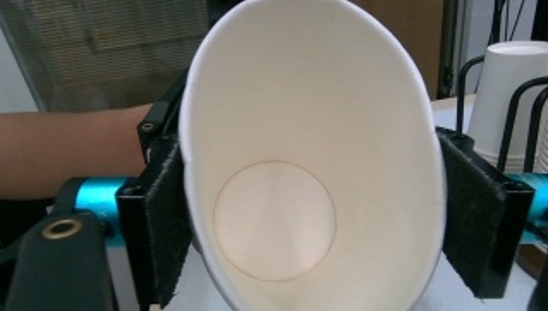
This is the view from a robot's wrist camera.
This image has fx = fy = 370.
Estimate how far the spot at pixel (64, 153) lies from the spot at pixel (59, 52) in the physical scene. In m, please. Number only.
1.809
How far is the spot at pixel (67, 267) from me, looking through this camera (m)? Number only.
0.060
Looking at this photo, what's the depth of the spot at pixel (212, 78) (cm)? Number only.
10.3
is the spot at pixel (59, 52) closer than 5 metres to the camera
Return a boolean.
True
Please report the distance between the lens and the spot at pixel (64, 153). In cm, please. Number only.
33.2
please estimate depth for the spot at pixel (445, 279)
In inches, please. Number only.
11.2
